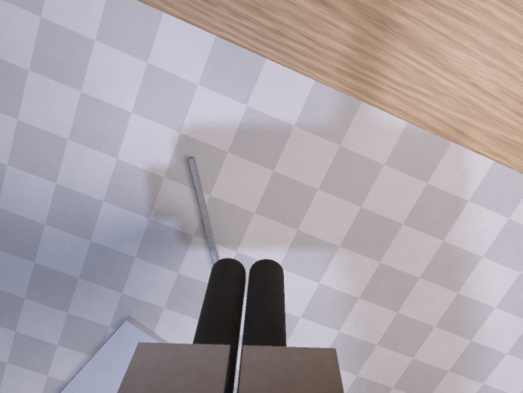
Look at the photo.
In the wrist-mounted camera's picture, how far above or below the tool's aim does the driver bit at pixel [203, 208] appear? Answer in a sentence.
Offset is 0.4cm up.
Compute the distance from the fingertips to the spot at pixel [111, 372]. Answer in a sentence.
Distance is 12.0cm.
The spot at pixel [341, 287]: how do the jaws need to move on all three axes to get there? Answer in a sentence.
Move 4.1cm to the right, 3.8cm down and 4.9cm forward.
